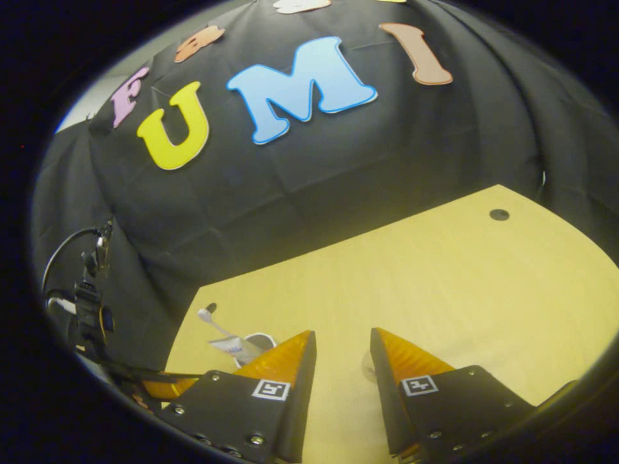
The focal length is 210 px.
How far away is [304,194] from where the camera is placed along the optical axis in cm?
55.4

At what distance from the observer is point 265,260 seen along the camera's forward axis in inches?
26.62

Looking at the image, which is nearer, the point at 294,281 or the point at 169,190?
the point at 294,281

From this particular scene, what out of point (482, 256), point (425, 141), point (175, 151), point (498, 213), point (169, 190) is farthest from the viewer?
point (169, 190)

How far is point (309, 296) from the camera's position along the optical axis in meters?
0.425

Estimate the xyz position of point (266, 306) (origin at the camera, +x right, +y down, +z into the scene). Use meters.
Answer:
(-0.106, 0.198, 0.456)

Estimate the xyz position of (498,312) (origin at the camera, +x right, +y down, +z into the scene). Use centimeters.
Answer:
(27.2, 13.5, 18.5)

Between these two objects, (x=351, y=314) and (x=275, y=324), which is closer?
(x=351, y=314)

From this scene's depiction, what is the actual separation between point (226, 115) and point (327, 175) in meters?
0.357

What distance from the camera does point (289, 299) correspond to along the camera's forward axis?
0.444 meters

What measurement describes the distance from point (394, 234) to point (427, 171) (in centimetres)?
22.9

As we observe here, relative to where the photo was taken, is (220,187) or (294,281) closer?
(294,281)

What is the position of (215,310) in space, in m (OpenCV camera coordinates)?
(-0.289, 0.258, 0.534)

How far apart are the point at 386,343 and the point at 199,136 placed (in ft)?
2.220

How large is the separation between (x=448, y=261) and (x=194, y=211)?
720mm

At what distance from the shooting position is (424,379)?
0.058m

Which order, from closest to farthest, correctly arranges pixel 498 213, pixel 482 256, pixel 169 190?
pixel 482 256
pixel 498 213
pixel 169 190

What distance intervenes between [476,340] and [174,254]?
94.6cm

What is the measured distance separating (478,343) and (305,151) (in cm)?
57.2

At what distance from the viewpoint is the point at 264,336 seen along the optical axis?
26.1 centimetres

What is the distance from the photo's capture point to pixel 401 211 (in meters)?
0.544

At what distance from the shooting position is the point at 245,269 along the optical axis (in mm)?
702

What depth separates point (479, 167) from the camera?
0.448 meters
